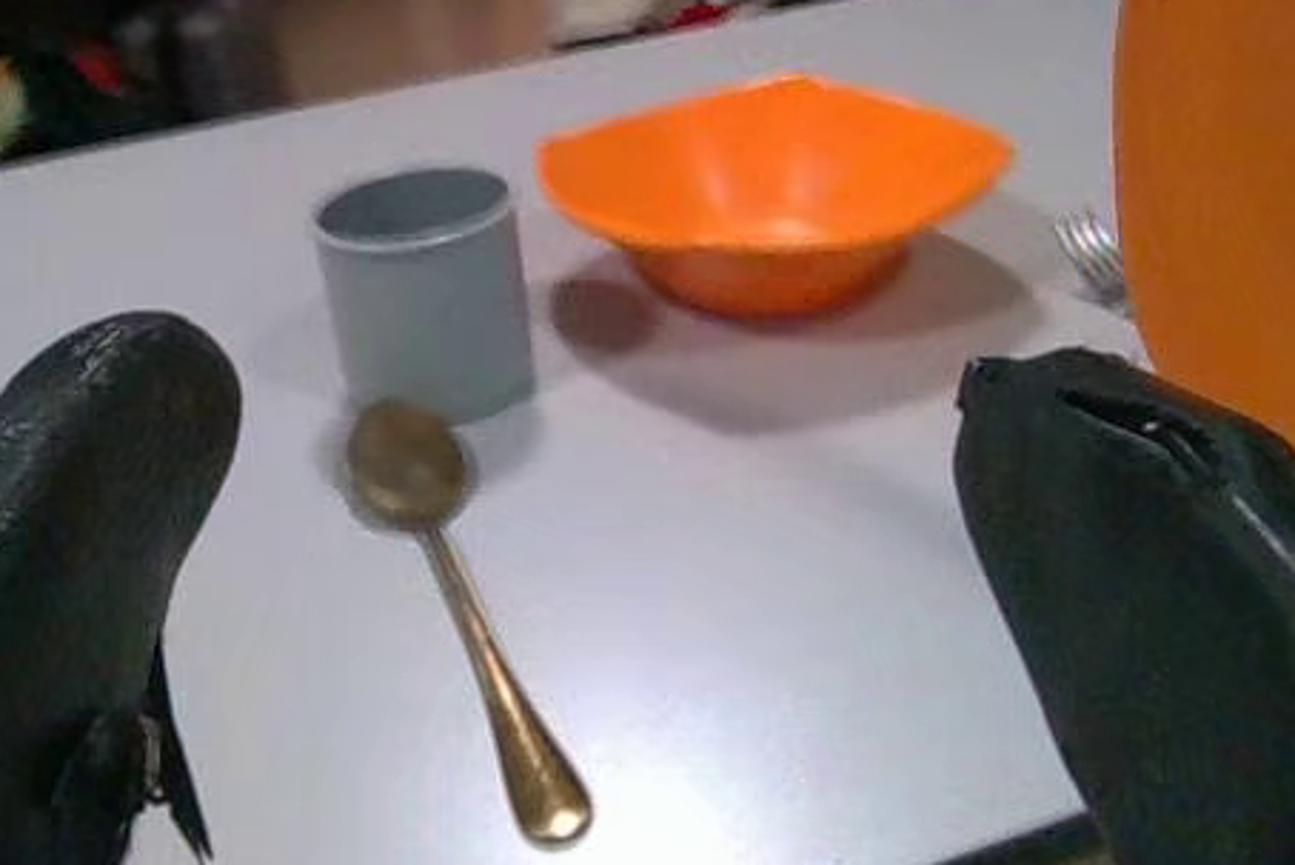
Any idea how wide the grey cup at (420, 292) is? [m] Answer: 0.074 m
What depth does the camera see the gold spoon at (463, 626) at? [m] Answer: 0.345 m
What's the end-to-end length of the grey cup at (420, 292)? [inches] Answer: 4.1 in
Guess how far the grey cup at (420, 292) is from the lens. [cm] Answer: 41.8 cm
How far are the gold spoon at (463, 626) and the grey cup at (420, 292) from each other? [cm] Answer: 12.4 cm
